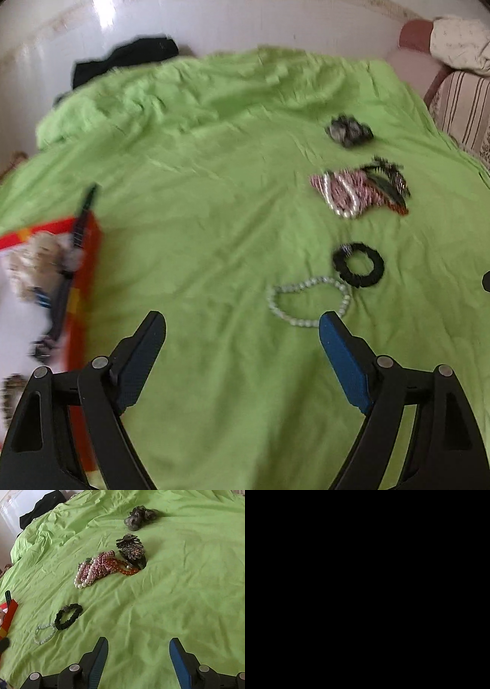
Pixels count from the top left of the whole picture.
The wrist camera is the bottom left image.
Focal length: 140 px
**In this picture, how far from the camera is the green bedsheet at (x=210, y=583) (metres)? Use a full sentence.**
From the viewpoint of this photo, the green bedsheet at (x=210, y=583) is 0.173 metres away.

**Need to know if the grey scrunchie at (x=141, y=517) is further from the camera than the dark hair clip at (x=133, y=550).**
Yes.

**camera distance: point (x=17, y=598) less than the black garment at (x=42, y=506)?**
Yes.

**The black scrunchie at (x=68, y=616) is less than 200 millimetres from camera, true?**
No.

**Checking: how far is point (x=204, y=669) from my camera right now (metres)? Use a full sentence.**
Point (x=204, y=669) has a depth from the camera of 0.061 metres.

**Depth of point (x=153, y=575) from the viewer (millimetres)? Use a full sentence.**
The distance between the lens and point (x=153, y=575) is 230 millimetres.

